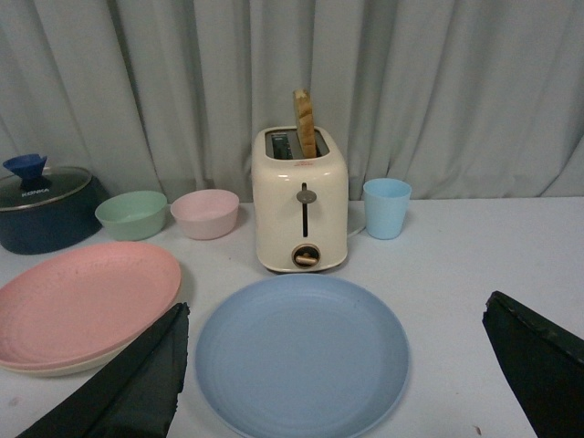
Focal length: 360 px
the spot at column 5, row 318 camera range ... 17.1 in
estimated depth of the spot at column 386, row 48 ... 22.1 in
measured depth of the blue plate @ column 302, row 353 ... 15.6 in
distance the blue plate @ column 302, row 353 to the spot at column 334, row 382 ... 1.9 in
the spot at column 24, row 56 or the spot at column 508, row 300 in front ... the spot at column 508, row 300
